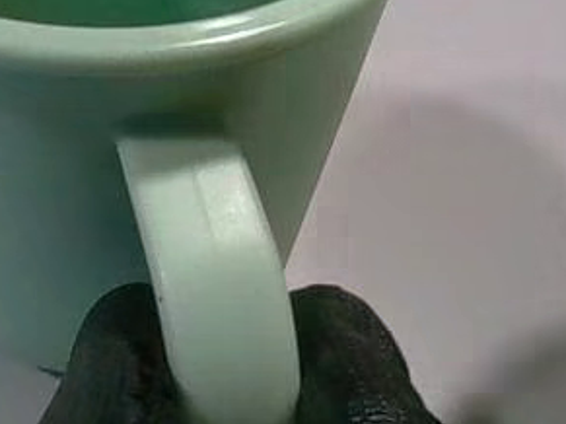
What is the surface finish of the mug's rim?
The rim is smooth and glossy, with a bright reflection along it.
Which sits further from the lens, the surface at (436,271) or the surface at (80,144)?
The surface at (436,271)
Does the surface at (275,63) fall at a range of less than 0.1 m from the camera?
Yes
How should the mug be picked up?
Grip it firmly by the handle and keep it upright in case there is something inside.
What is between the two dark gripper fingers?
The mug's handle is between the two dark gripper fingers.
